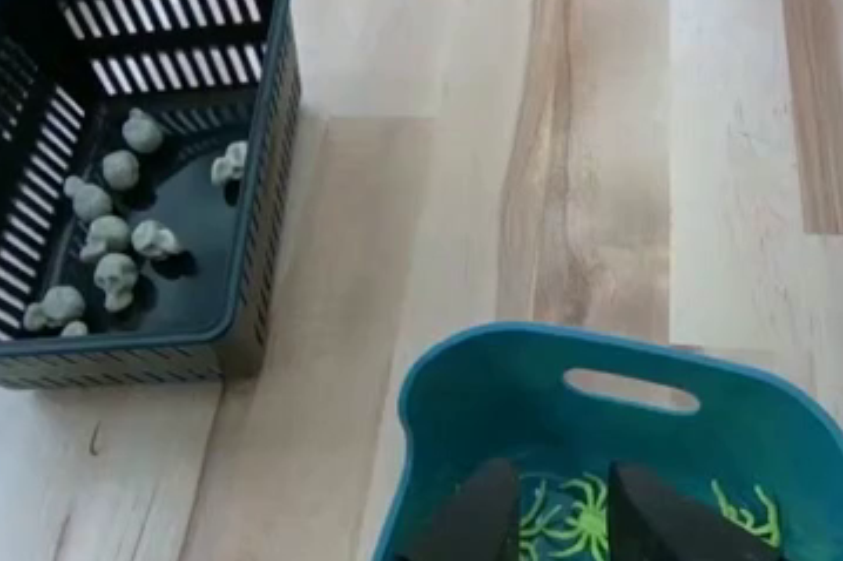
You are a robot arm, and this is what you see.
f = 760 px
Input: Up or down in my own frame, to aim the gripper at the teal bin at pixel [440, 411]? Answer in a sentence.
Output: Go down.
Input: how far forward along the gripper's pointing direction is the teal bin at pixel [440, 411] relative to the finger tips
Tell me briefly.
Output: Close to 0.078 m.
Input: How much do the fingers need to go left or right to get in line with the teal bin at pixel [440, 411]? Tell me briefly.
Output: 0.024 m to the left or so.
